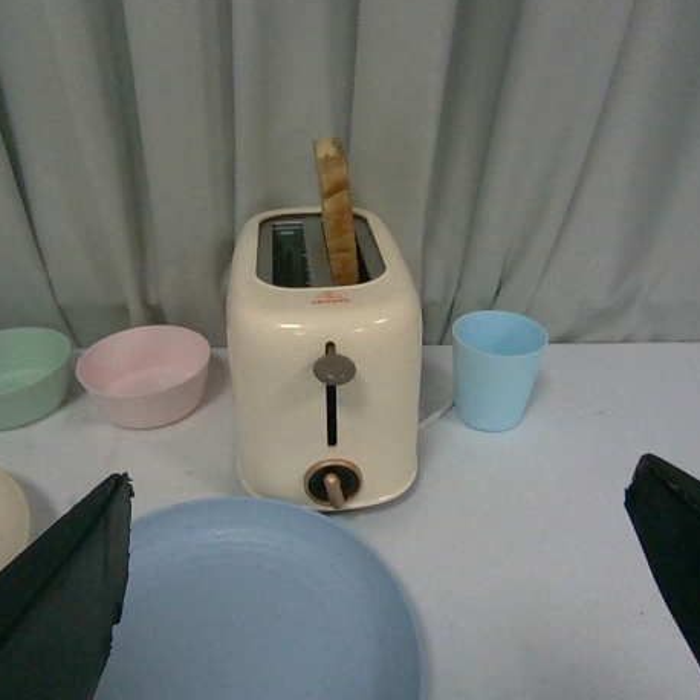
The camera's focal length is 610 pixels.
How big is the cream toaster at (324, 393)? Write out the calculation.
Real span: about 19.3 cm
Edge pixels: (324, 243), (324, 509)
Span in pixels = 509 - 243 = 266 px
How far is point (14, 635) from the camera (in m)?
0.070
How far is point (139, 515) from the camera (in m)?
0.443
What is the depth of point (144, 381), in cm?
58.4
